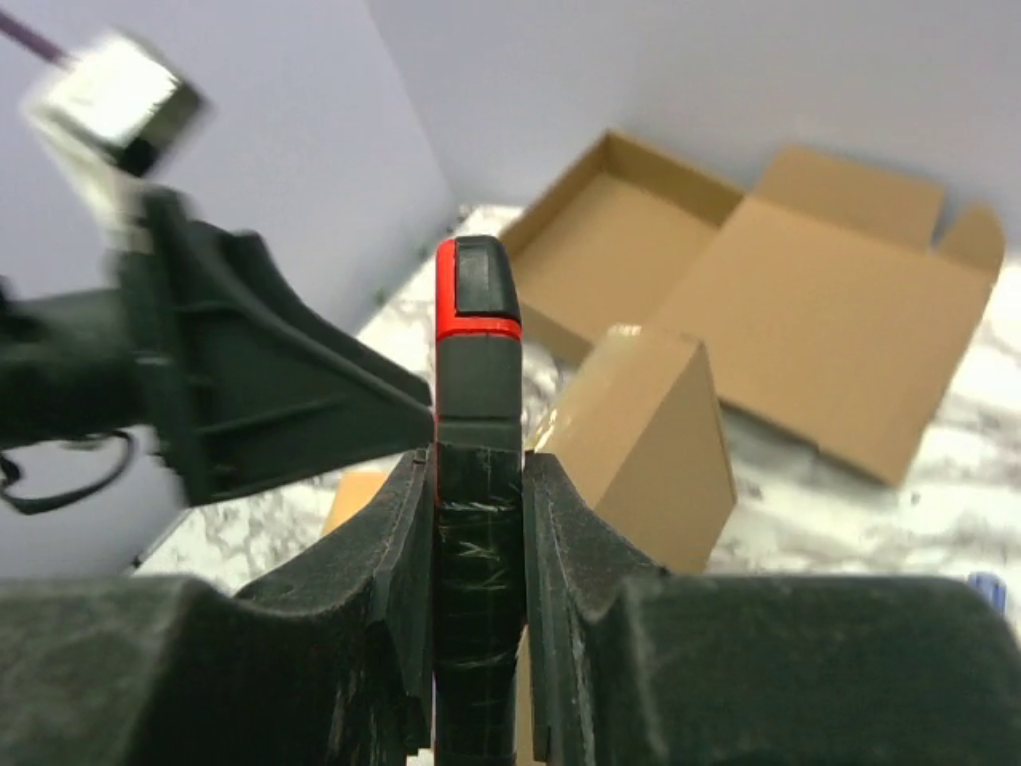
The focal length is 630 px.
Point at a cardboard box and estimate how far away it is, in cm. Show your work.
Position in the image: (835, 323)
Edge pixels: (715, 238), (961, 357)
Apparent span = sqrt((961 - 715)^2 + (357 - 238)^2) = 273 px
Actual span ≈ 24.0 cm
Distance = focal length * actual span / apparent span = 630 * 24.0 / 273 = 55.4 cm
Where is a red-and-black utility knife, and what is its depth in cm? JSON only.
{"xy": [480, 543], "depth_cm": 11.8}
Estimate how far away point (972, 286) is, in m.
0.553
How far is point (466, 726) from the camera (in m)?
0.115
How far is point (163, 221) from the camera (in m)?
0.193
